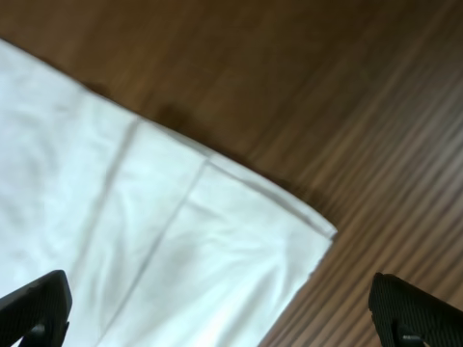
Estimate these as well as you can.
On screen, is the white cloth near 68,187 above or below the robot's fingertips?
Above.
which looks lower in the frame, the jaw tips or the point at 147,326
The point at 147,326.
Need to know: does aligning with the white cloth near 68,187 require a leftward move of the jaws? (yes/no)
Yes.
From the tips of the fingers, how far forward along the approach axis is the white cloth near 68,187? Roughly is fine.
0.11m.
